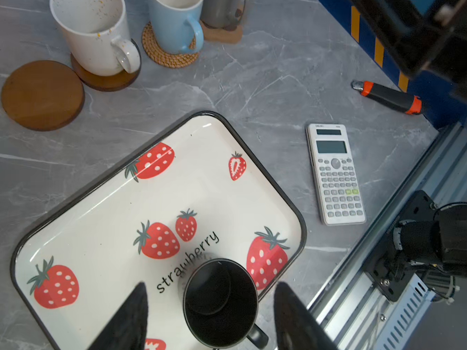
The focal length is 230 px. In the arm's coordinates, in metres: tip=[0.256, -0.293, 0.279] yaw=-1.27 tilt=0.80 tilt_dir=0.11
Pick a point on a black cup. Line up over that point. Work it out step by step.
Black cup: pixel (219, 289)
Spot straight below the gripper: (175, 260)
Error right in the picture ~ 0.061 m
Error up in the picture ~ -0.037 m
Picture right, in the arm's axes = (cos(yaw), sin(yaw)) = (cos(-1.27), sin(-1.27)) = (0.296, -0.955)
Picture up, in the arm's axes = (-sin(yaw), cos(yaw)) = (0.955, 0.296)
Move = error right * picture right + error up * picture up = 0.061 * (0.296, -0.955) + (-0.037) * (0.955, 0.296) = (-0.017, -0.069) m
New position = tip + move = (0.256, -0.293) + (-0.017, -0.069) = (0.239, -0.362) m
Length of the move = sqrt((-0.017)**2 + (-0.069)**2) = 0.071 m
Already lined up (within 0.02 m)? 0.071 >= 0.02, so no
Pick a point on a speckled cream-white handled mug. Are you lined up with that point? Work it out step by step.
Speckled cream-white handled mug: pixel (86, 3)
Spot straight below the gripper: (175, 260)
Error right in the picture ~ -0.146 m
Error up in the picture ~ 0.332 m
Picture right, in the arm's axes = (cos(yaw), sin(yaw)) = (cos(-1.27), sin(-1.27)) = (0.296, -0.955)
Picture up, in the arm's axes = (-sin(yaw), cos(yaw)) = (0.955, 0.296)
Move = error right * picture right + error up * picture up = -0.146 * (0.296, -0.955) + 0.332 * (0.955, 0.296) = (0.274, 0.238) m
New position = tip + move = (0.256, -0.293) + (0.274, 0.238) = (0.530, -0.055) m
Length of the move = sqrt(0.274**2 + 0.238**2) = 0.363 m
Lined up (within 0.02 m)? 0.363 >= 0.02, so no
